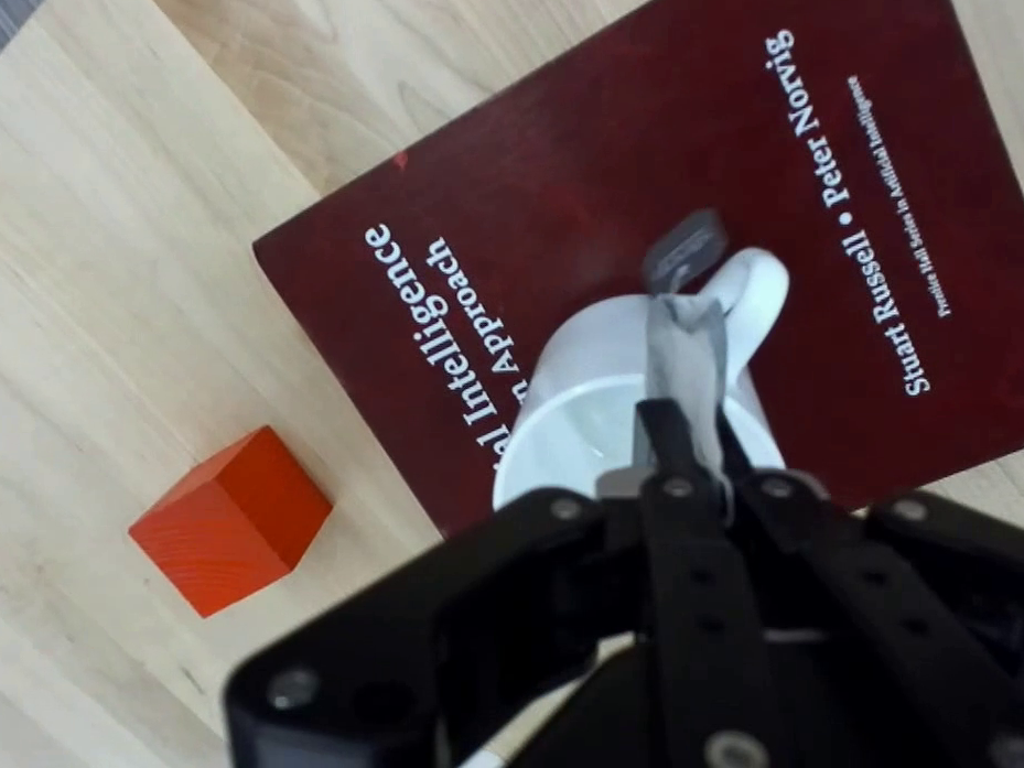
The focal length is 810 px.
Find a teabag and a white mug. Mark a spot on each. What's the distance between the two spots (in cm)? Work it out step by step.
Teabag: at (686, 372), depth ≈ 17.4 cm
White mug: at (597, 353), depth ≈ 22.2 cm
Gap across the image ≈ 1.6 cm
Depth gap = 22.2 - 17.4 = 4.8 cm
Distance = sqrt(gap across the image^2 + depth gap^2) = sqrt(1.6^2 + 4.8^2) = 5.1 cm
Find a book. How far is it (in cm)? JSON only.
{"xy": [768, 103], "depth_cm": 25.9}
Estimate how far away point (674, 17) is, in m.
0.253
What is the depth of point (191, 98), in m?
0.316
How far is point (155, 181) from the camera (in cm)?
32.9
